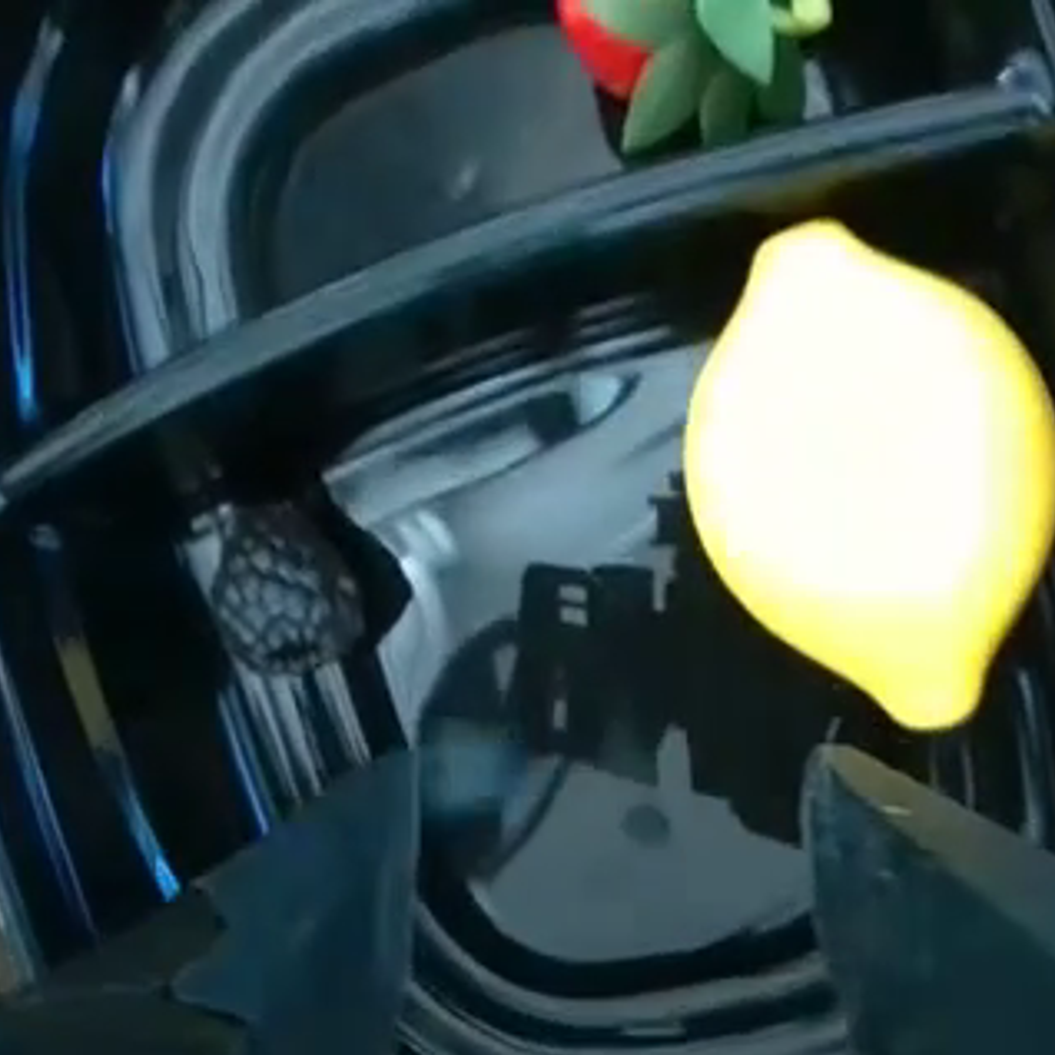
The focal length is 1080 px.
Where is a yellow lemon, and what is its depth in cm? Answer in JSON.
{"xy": [874, 469], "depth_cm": 11.7}
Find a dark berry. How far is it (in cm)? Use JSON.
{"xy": [283, 588], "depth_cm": 16.4}
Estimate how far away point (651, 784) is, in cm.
16.9
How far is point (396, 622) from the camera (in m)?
0.175
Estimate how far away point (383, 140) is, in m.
0.171
